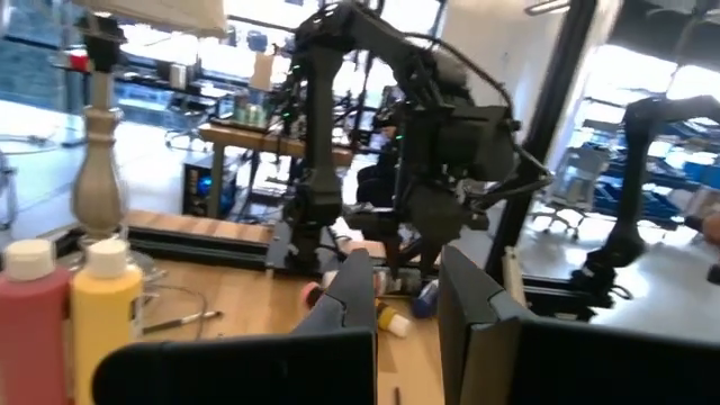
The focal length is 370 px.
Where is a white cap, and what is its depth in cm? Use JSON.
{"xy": [28, 253], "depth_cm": 26.7}
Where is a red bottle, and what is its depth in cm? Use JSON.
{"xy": [34, 282], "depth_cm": 27.3}
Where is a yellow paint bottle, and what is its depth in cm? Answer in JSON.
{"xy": [106, 287], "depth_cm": 28.6}
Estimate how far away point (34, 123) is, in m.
3.414
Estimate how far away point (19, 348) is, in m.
0.276
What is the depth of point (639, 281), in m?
3.185
